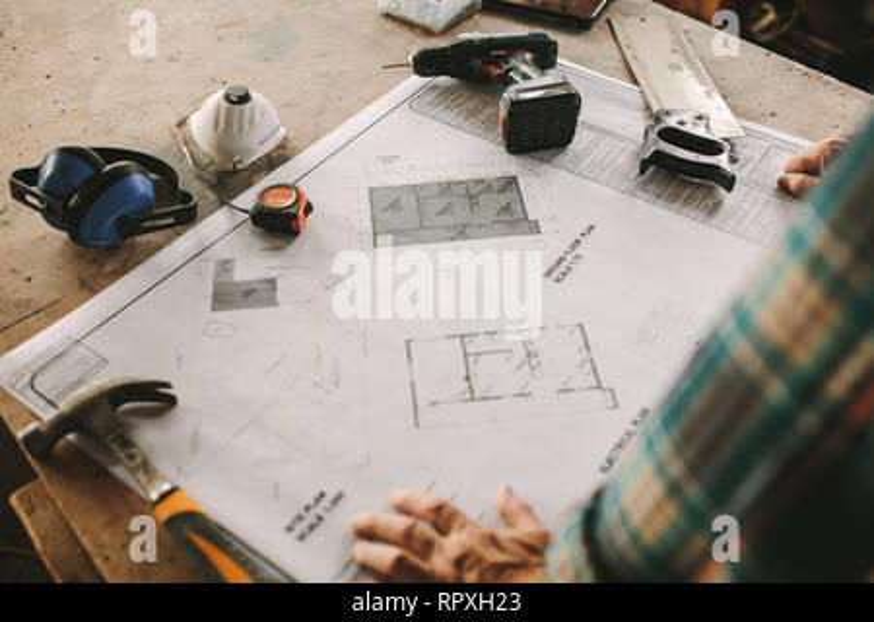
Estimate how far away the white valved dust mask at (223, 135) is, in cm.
68.2
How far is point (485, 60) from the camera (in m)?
0.75
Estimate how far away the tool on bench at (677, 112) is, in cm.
74.7
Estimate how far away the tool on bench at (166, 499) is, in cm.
46.3
